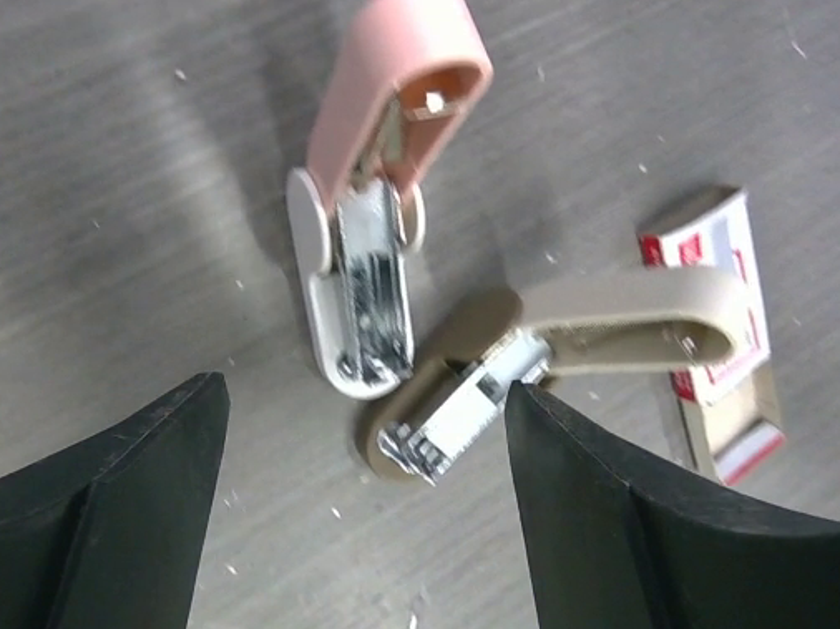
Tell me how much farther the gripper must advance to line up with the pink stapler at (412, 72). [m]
0.015

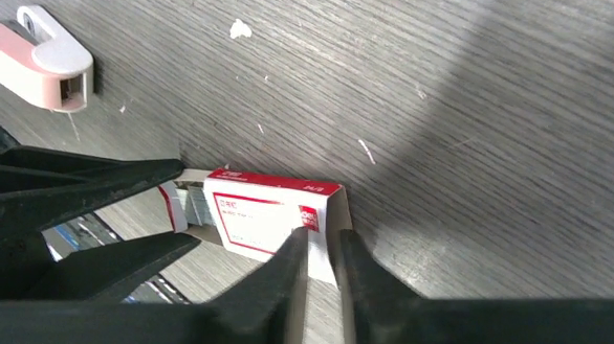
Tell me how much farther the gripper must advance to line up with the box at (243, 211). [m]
0.019

